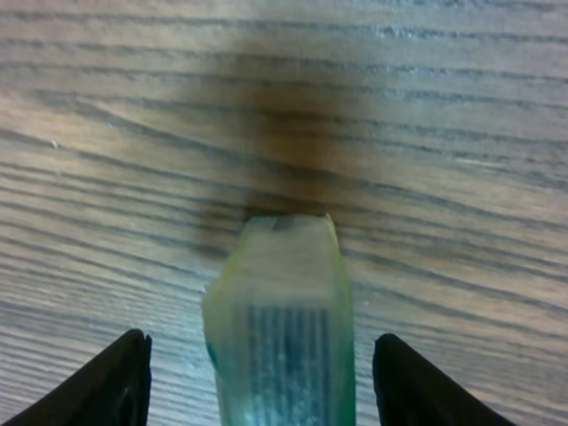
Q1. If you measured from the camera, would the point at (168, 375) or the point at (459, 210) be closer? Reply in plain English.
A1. The point at (459, 210) is closest.

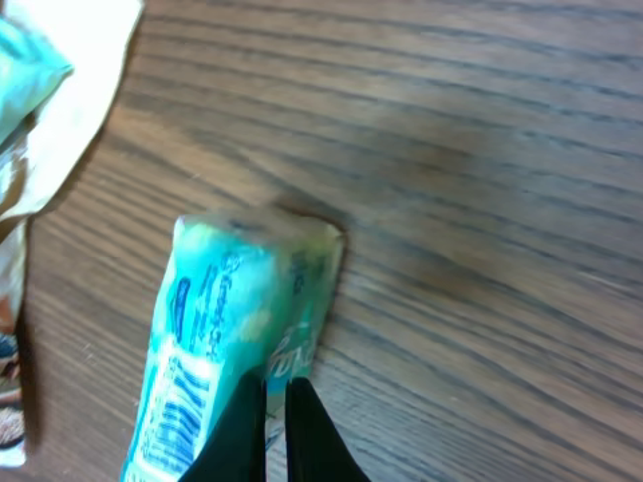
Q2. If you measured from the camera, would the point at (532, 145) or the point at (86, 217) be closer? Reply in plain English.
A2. The point at (532, 145) is closest.

